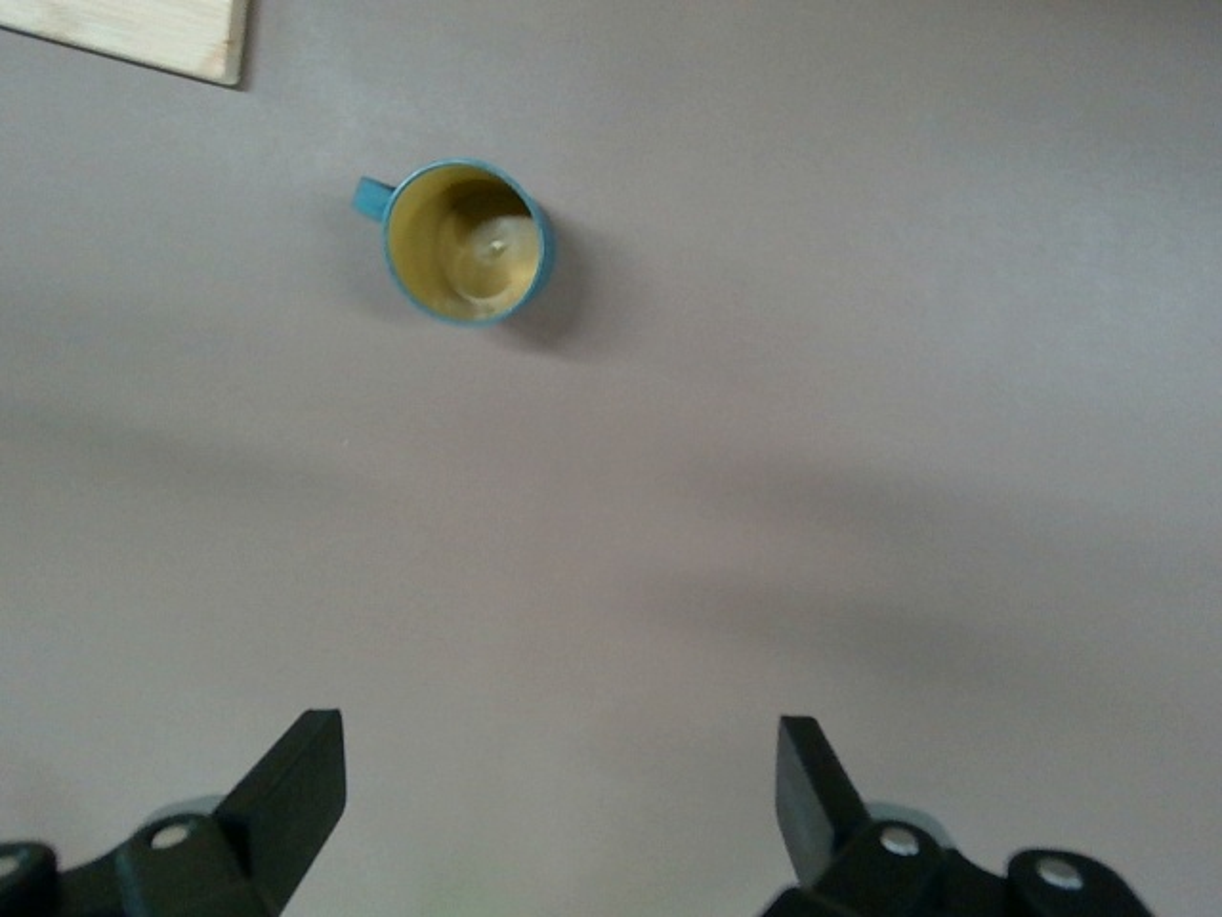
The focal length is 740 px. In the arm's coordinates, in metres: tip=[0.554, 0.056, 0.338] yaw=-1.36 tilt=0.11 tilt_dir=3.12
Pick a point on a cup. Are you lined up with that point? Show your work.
Cup: at (468, 247)
Going straight down, the gripper lands at: (607, 438)
Gap right in the image ≈ -0.085 m
Gap up in the image ≈ 0.123 m
Image right, in the arm's axes = (cos(yaw), sin(yaw)) = (cos(-1.36), sin(-1.36)) = (0.209, -0.978)
Image up, in the arm's axes = (-sin(yaw), cos(yaw)) = (0.978, 0.209)
Move = gap right × image right + gap up × image up = -0.085 × (0.209, -0.978) + 0.123 × (0.978, 0.209) = (0.103, 0.109) m
Goal = tip + move = (0.554, 0.056) + (0.103, 0.109) = (0.657, 0.165) m
Length of the move = √(0.103² + 0.109²) = 0.150 m
Lined up (within 0.02 m)? 0.150 ≥ 0.02, so no
